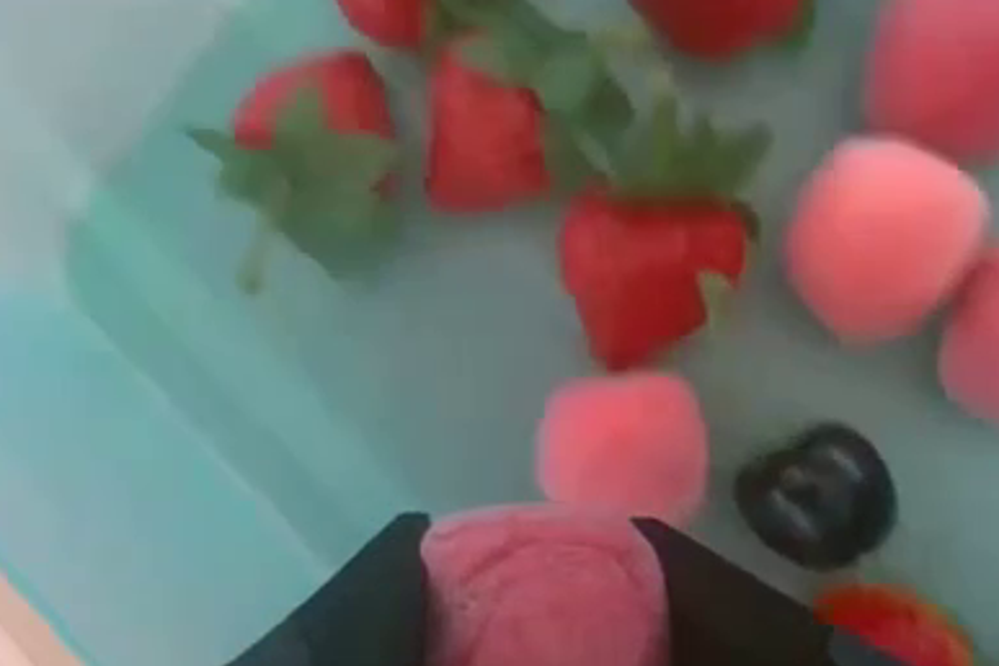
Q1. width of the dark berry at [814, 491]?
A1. approx. 1.0 inches

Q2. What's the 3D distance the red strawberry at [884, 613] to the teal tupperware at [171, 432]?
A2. approx. 5.9 inches

